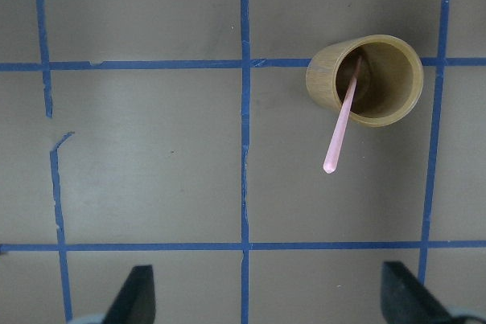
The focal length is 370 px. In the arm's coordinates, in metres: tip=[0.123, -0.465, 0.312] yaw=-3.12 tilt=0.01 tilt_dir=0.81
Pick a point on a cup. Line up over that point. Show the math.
Cup: at (390, 80)
Going straight down, the gripper lands at: (248, 153)
Offset right in the picture ≈ 0.148 m
Offset up in the picture ≈ 0.087 m
Picture right, in the arm's axes = (cos(yaw), sin(yaw)) = (cos(-3.12), sin(-3.12)) = (-1.000, -0.022)
Picture up, in the arm's axes = (-sin(yaw), cos(yaw)) = (0.022, -1.000)
Move = offset right × picture right + offset up × picture up = 0.148 × (-1.000, -0.022) + 0.087 × (0.022, -1.000) = (-0.146, -0.090) m
New position = tip + move = (0.123, -0.465) + (-0.146, -0.090) = (-0.023, -0.555) m
Length of the move = √((-0.146)² + (-0.090)²) = 0.172 m
Lined up to begin with (within 0.02 m)? 0.172 ≥ 0.02, so no
